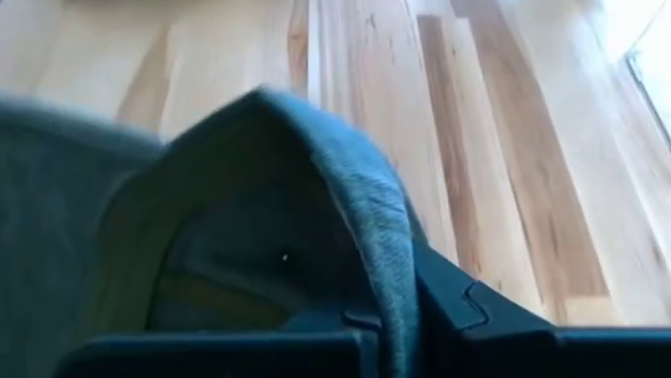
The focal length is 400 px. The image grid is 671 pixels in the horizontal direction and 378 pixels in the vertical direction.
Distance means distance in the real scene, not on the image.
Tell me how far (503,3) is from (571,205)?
0.198m

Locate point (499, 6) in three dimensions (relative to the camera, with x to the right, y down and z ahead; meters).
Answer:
(0.145, -0.161, 0.343)

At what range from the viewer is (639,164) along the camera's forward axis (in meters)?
0.274

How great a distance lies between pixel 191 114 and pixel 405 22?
0.186m

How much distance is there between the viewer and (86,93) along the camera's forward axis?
275mm

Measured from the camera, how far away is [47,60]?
0.936 ft

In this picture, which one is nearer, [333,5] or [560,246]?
[560,246]

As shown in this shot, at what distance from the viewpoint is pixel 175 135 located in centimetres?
26.4

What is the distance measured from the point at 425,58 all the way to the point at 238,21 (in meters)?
0.149

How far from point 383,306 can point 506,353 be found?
2.4cm

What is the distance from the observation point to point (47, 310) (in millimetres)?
179

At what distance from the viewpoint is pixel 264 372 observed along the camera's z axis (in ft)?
0.116

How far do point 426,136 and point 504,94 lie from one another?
77 mm

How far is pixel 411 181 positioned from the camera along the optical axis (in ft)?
0.848

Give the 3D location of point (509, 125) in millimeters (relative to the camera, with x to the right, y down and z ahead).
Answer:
(126, -46, 284)

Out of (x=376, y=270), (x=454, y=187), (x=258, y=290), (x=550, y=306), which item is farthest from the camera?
(x=454, y=187)

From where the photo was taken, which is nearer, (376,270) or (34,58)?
(376,270)

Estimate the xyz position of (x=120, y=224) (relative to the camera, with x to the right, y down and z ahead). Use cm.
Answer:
(-7.8, 1.3, 14.9)

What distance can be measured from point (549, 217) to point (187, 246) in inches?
8.57

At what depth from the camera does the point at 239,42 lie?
305 millimetres

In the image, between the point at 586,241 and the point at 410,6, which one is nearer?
the point at 586,241

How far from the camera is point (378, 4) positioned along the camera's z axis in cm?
33.4

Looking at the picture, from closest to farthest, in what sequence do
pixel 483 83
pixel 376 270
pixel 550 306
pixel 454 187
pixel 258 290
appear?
pixel 376 270 → pixel 258 290 → pixel 550 306 → pixel 454 187 → pixel 483 83
